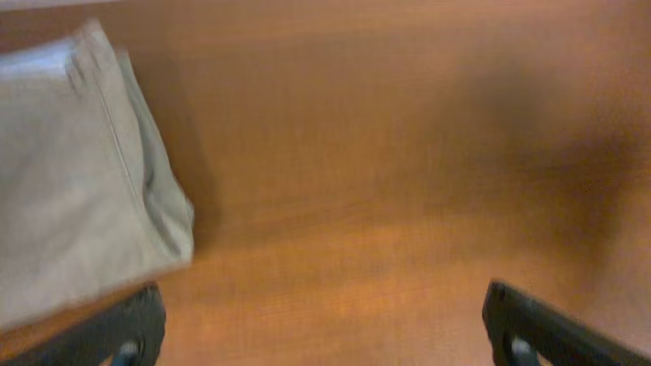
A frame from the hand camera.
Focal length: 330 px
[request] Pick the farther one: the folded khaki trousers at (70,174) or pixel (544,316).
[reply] the folded khaki trousers at (70,174)
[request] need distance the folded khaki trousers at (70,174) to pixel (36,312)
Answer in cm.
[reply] about 10.7cm
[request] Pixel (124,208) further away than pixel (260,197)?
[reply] no
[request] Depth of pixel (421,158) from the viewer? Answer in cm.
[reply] about 35.2cm
